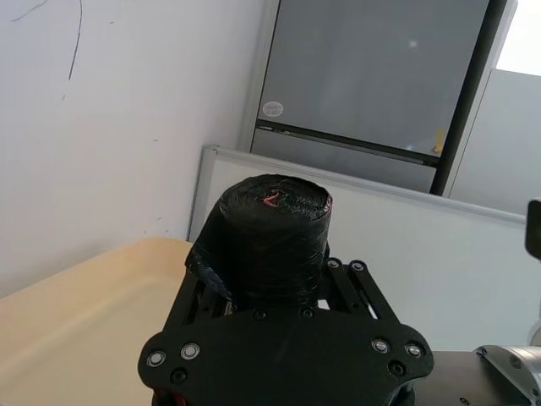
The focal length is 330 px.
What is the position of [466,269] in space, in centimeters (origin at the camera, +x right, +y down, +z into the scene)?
(47.8, 15.3, 81.1)

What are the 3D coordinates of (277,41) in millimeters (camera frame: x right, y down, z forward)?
(23, -561, 1123)

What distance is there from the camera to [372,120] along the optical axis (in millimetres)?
1122

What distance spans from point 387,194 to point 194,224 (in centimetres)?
51.2

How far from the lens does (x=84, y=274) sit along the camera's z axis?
17.08 inches

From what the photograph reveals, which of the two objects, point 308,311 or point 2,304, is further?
point 2,304

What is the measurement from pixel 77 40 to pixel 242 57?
0.61 meters

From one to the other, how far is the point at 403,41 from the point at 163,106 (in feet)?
2.72

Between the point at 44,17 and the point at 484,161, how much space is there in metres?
1.15

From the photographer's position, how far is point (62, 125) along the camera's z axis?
0.42 metres

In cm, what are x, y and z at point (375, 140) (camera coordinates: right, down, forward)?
(35.5, -22.4, 113.0)

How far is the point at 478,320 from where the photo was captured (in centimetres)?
82.8

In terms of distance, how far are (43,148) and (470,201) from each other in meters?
1.14

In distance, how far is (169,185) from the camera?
2.428ft

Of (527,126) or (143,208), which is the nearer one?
(143,208)

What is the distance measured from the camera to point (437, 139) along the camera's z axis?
1089 millimetres

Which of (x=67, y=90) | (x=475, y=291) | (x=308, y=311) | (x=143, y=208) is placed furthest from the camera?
(x=475, y=291)

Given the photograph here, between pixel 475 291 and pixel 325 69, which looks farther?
pixel 325 69

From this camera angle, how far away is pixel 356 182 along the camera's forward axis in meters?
0.83

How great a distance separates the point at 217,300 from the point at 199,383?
3.9 centimetres

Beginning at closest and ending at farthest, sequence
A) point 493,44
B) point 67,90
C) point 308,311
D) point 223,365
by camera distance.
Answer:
point 223,365 → point 308,311 → point 67,90 → point 493,44

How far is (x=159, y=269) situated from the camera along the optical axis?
57.6 cm

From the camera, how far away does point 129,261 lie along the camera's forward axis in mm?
519
